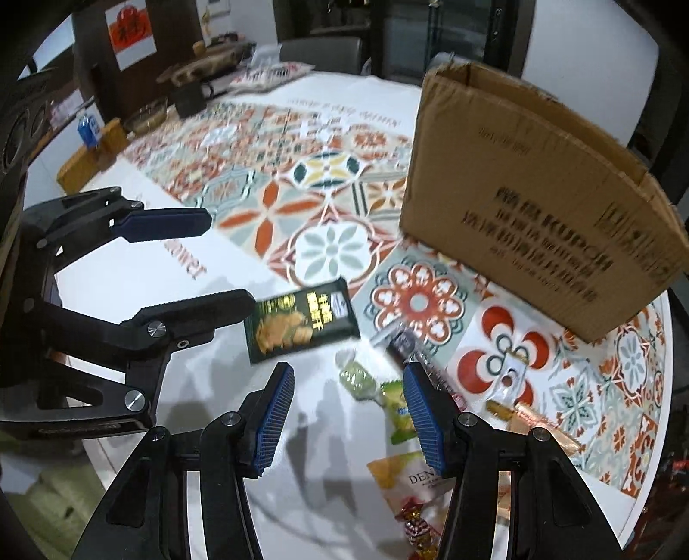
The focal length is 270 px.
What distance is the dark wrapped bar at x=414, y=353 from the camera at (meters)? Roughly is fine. 0.17 meters
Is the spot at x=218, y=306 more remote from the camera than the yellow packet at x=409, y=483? no
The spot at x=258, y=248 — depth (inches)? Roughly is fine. 10 inches
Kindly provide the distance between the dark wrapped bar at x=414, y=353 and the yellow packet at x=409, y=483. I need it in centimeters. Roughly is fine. 9 centimeters
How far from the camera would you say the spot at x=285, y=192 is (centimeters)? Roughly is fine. 29 centimeters
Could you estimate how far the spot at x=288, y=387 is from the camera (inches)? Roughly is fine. 5 inches
